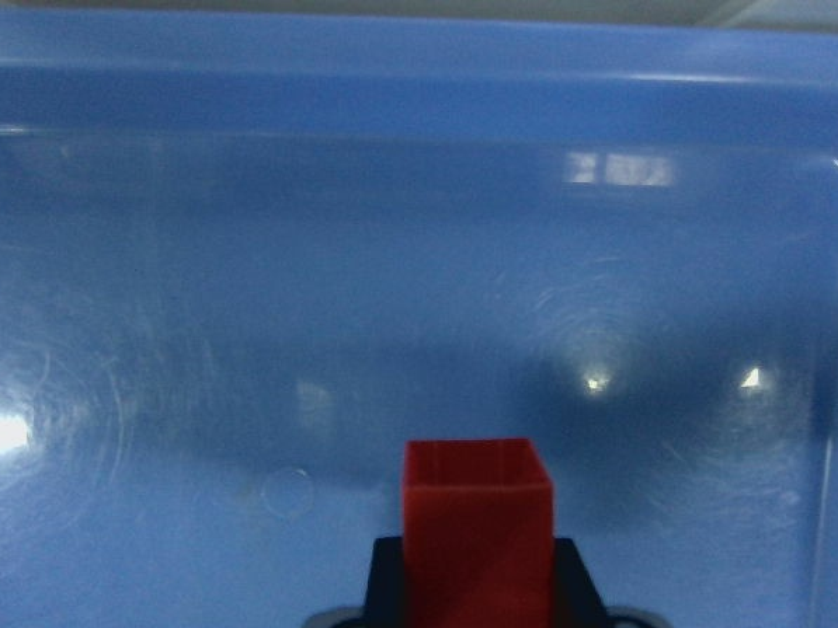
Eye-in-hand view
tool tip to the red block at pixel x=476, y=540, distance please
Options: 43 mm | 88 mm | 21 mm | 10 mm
21 mm

